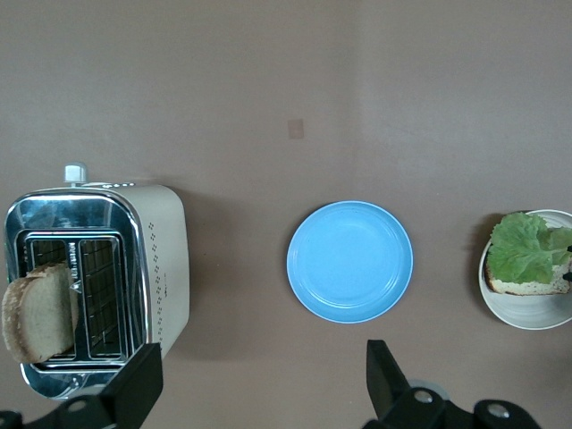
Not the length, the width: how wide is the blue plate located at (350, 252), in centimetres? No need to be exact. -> 20 cm
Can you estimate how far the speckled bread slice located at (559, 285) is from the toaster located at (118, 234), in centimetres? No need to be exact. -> 66 cm
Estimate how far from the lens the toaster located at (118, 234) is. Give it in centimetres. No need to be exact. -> 37 cm
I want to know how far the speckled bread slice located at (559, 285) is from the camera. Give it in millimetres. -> 558 mm
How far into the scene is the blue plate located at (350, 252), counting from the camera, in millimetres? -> 556 mm
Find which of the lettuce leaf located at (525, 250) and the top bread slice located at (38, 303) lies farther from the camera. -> The lettuce leaf
